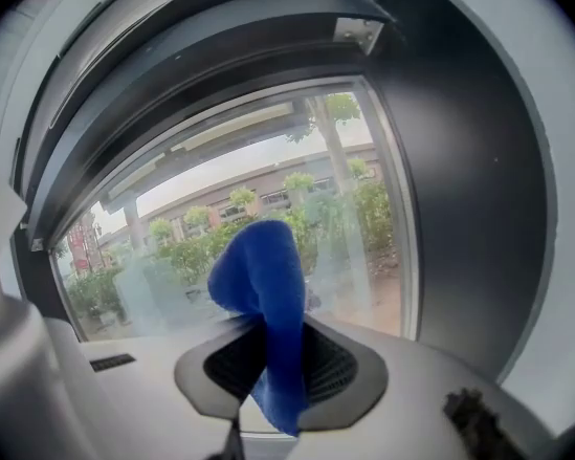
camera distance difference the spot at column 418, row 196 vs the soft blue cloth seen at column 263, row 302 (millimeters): 32
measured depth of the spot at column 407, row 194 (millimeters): 131
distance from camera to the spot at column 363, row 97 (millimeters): 133
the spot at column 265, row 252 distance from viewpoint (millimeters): 95
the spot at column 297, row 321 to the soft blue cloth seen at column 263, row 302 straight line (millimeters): 23
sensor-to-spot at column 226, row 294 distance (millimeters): 102
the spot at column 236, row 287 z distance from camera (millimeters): 101
